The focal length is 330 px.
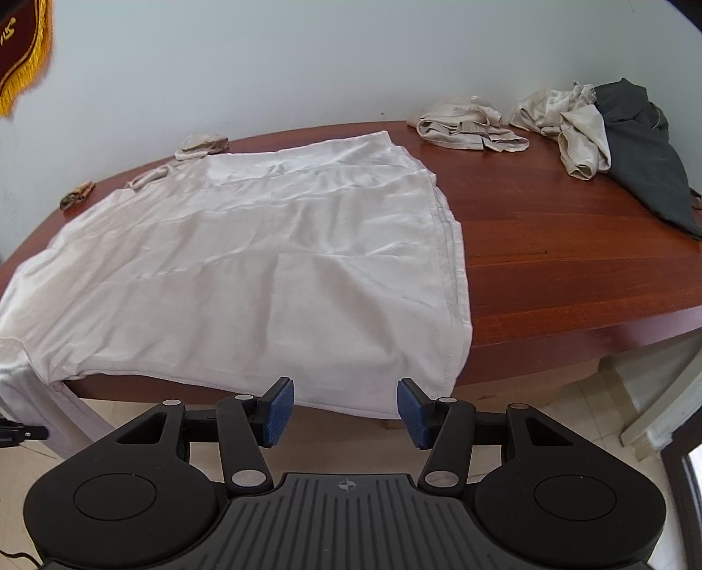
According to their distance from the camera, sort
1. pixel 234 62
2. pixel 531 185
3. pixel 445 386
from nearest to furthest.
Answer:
pixel 445 386, pixel 531 185, pixel 234 62

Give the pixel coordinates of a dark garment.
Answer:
[645, 153]

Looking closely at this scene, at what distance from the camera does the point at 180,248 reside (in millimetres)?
326

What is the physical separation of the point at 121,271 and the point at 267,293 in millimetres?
194

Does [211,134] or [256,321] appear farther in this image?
[211,134]

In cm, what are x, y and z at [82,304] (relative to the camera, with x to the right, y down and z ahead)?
(-28.1, -0.4, 26.7)

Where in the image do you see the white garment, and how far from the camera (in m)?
[246,272], 0.281 m

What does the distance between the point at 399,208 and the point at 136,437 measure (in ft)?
1.121

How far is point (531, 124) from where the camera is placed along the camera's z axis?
0.644 m

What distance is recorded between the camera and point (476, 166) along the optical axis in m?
0.467

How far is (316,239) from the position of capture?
31.6cm

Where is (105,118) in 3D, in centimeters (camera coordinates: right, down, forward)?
(-66.8, -52.5, 60.7)

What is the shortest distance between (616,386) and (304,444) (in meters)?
1.137

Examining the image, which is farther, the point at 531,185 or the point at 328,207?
the point at 531,185

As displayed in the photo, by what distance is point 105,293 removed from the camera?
10.91 inches

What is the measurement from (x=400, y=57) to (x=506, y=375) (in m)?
0.743

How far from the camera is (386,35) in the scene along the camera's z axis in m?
0.564

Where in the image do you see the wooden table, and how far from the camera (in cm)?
(570, 272), 27.0 cm

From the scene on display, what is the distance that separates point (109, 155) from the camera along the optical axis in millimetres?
688

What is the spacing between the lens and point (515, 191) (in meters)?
0.402
